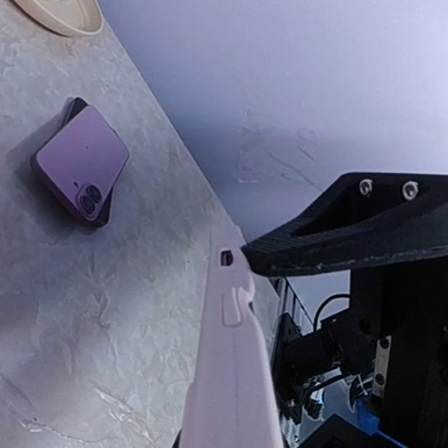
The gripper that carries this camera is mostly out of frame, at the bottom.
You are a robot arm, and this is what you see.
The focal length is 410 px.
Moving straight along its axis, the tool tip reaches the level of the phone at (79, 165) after 26 cm.
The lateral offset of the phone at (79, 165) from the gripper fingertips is 12 cm left.
